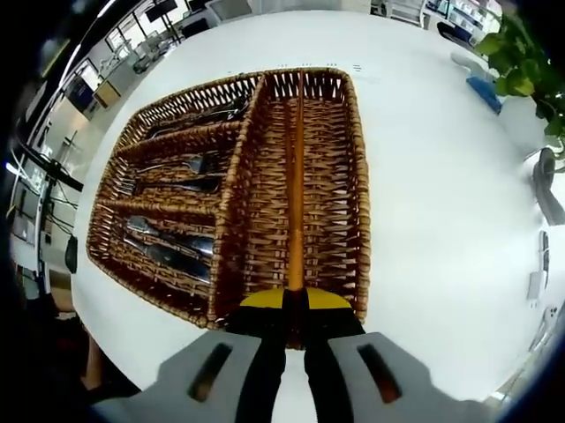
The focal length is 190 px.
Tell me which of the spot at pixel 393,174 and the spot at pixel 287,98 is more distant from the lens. spot at pixel 287,98
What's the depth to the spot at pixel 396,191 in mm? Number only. 167
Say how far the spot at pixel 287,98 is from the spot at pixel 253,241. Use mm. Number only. 176
